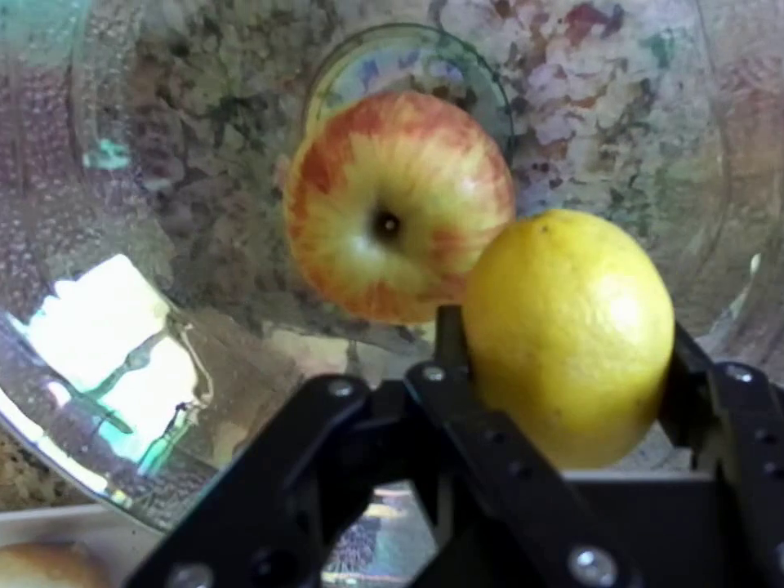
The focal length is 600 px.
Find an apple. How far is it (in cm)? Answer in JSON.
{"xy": [398, 184], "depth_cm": 18.8}
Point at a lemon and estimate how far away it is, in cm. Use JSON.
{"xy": [566, 303], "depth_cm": 13.7}
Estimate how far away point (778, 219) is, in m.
0.186
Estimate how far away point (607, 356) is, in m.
0.135
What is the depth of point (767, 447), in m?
0.095
